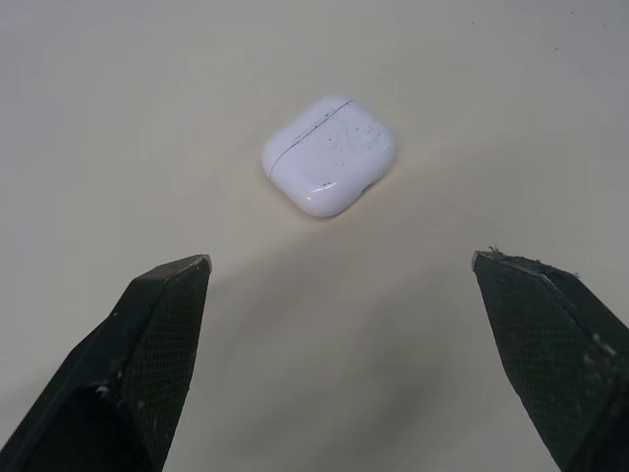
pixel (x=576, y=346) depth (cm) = 6.3
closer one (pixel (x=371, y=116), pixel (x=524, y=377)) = pixel (x=524, y=377)
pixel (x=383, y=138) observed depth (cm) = 14.8
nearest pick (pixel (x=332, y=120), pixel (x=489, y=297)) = pixel (x=489, y=297)
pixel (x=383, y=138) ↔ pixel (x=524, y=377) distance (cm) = 9.8
